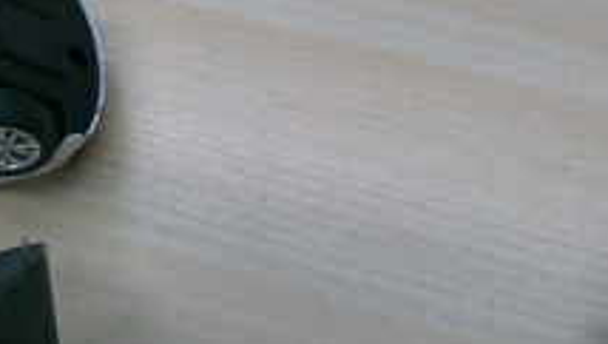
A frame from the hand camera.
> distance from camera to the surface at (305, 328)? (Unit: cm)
It's about 9.9 centimeters away.
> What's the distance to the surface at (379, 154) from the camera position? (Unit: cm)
That's 11.6 centimeters.
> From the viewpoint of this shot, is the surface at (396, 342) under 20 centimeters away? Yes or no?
Yes
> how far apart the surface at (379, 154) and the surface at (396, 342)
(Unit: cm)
About 3.6 centimeters.
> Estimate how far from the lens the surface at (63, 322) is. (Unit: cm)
About 9.9 centimeters.
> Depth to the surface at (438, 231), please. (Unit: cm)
It's about 10.8 centimeters away.
